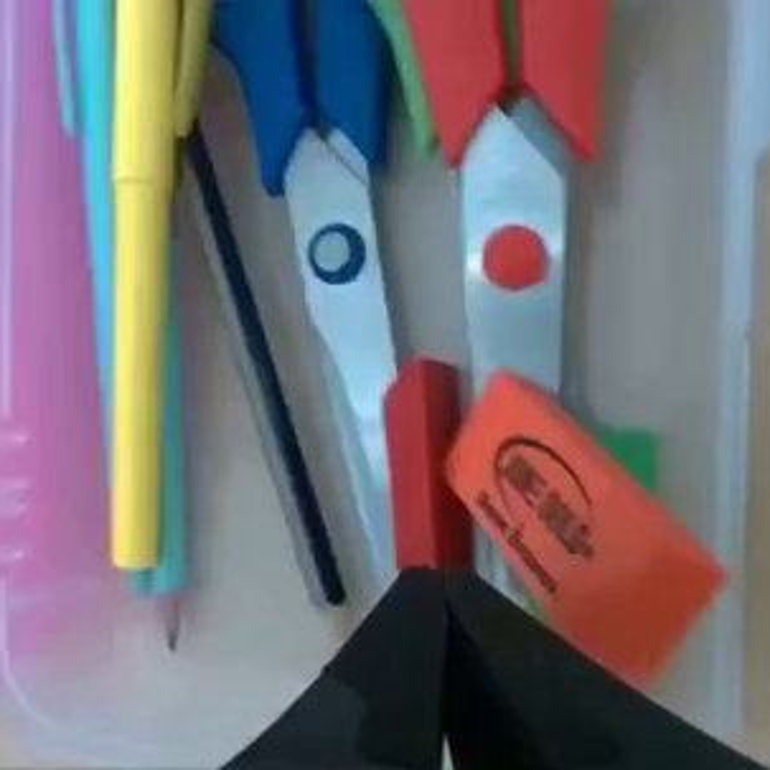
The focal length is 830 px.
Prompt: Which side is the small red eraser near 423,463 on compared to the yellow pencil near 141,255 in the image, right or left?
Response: Right.

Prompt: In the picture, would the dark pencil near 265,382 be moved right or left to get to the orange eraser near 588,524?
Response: Right.

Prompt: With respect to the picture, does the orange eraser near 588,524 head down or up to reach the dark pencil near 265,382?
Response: Up.

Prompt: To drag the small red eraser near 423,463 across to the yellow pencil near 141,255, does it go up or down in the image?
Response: Up.

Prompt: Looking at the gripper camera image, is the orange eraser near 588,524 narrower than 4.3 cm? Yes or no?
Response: Yes.

